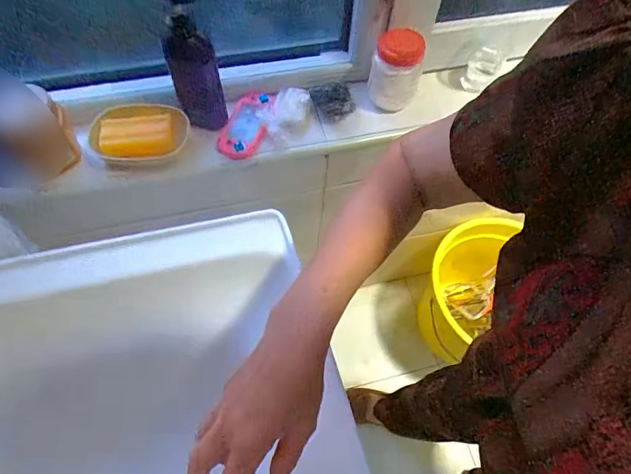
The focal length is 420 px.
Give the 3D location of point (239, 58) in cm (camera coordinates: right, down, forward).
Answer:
(-13.7, -32.0, 75.2)

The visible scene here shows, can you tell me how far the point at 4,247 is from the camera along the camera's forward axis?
19.73 inches

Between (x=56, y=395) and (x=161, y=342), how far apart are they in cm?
10.8

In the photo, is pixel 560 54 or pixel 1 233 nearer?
pixel 560 54

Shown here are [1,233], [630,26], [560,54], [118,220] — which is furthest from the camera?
[118,220]

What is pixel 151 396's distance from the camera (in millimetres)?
440

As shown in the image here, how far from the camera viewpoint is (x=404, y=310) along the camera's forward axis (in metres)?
1.271

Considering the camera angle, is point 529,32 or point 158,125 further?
point 529,32

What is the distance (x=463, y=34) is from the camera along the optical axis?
28.71 inches

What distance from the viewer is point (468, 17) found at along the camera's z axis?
0.763 metres

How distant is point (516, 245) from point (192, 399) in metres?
0.353

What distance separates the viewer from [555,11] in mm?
765

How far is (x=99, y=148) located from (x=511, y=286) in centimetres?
61.0

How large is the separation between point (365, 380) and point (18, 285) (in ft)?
3.201

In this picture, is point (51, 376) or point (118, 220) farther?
point (118, 220)

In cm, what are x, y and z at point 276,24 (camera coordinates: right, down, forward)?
(-6.5, -35.2, 69.6)

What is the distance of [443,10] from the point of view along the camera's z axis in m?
0.718

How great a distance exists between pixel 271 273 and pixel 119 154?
14.87 inches

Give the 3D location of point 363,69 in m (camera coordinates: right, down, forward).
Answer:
(0.087, -0.308, 0.770)

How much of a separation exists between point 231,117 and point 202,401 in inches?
18.10

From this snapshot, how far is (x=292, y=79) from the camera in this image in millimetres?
752

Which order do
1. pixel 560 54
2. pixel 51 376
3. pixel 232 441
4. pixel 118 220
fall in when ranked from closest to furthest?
1. pixel 560 54
2. pixel 232 441
3. pixel 51 376
4. pixel 118 220

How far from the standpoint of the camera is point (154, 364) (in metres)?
0.438
